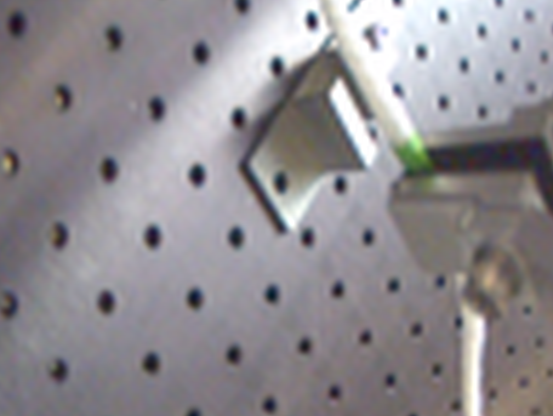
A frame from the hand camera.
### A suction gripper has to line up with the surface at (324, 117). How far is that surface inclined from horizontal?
89 deg

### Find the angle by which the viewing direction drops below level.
56 deg

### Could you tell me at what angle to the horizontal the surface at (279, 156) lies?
1 deg

